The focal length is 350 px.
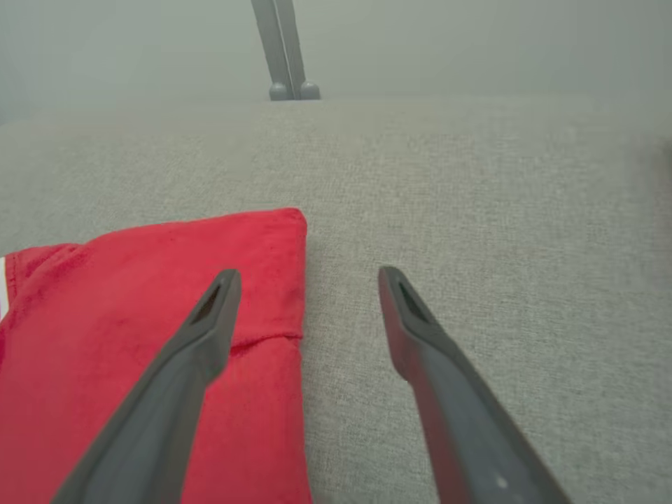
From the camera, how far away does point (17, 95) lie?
838 mm

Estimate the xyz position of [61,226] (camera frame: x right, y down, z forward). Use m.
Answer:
(-0.254, -0.024, 0.289)

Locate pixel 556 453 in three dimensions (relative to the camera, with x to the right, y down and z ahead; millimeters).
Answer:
(98, 90, 163)

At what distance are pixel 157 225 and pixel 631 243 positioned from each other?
0.299 metres

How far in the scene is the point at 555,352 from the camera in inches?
7.45

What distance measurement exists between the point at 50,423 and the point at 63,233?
0.194 metres

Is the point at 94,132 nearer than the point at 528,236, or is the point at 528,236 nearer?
the point at 528,236

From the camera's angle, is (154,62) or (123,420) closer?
(123,420)

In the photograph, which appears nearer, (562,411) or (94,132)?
(562,411)

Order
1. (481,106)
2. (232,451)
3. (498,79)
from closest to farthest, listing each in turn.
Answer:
(232,451) → (481,106) → (498,79)

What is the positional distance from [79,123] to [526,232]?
0.544 metres

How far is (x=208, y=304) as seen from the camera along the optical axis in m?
0.092

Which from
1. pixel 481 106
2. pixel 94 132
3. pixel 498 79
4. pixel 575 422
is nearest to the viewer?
pixel 575 422

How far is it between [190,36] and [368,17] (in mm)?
356

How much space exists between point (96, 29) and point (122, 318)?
821 mm

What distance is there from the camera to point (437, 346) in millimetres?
82

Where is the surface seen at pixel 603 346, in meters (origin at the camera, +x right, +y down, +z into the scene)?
(0.135, 0.048, 0.189)

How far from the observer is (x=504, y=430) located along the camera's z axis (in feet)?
0.212

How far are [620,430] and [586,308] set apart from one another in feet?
0.203

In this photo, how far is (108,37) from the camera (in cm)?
68.4

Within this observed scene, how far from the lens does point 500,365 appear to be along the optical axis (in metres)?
0.187

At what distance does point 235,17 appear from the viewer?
2.047 feet

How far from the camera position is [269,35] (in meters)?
0.641
